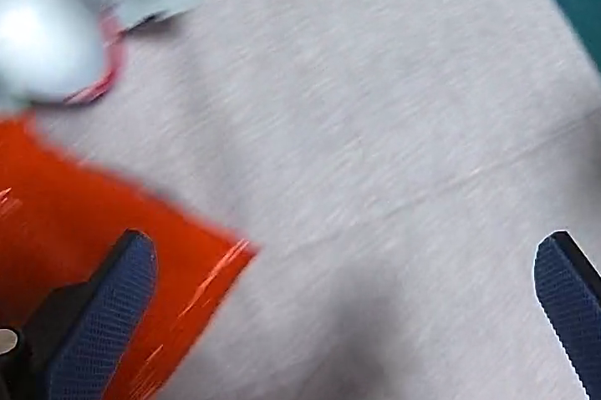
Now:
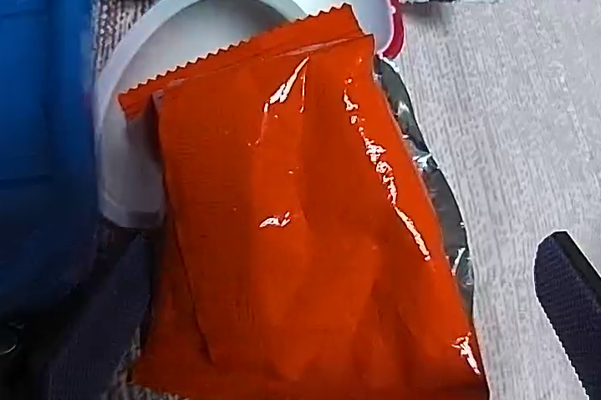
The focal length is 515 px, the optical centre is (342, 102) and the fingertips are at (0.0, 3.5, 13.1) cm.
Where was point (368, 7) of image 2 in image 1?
[87, 46]
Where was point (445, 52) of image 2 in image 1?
[179, 62]
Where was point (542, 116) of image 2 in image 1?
[287, 96]
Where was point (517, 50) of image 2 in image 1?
[258, 39]
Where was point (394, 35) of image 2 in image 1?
[110, 69]
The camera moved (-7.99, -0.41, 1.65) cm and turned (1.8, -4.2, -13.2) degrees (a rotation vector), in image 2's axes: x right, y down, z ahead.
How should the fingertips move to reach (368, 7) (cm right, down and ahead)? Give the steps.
Match in image 1: (87, 46)
Lens distortion: too large to triangulate
Depth by eye ≈ 15.9 cm
Right of the camera = (x - centre x) * depth / focal length = (368 - 342) * 15.9 / 515 = 0.8 cm
Down from the camera = (y - centre y) * depth / focal length = (7 - 102) * 15.9 / 515 = -2.9 cm
From the fingertips = (right, down, depth) - fingertips = (0.8, -2.9, 15.9) - (0.0, 3.5, 13.1) = (0.8, -6.4, 2.8) cm
Would the fingertips close on that exact spot? no
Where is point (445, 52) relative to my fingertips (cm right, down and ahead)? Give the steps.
Match in image 1: (179, 62)
Lens distortion: small
Without the rotation = (179, 62) rotated by (-1.8, 4.2, 13.2) degrees = (231, 48)
Disparity in x = 231 - 445 = -214 px
Pixels from centre = 231 - 342 = -111 px
Depth = (focal length * move right - pixels from centre * move ahead) / disparity = (515 * (-7.99) - (-111) * 1.65) / (-214) = (-4114.85 - (-183.15)) / (-214) = -3931.7 / (-214) = 18.4 cm
Right of the camera = (x - centre x) * depth / focal length = (445 - 342) * 18.4 / 515 = 3.7 cm
Down from the camera = (y - centre y) * depth / focal length = (52 - 102) * 18.4 / 515 = -1.8 cm
From the fingertips = (right, down, depth) - fingertips = (3.7, -1.8, 18.4) - (0.0, 3.5, 13.1) = (3.7, -5.3, 5.3) cm
Would the fingertips close on that exact spot? no
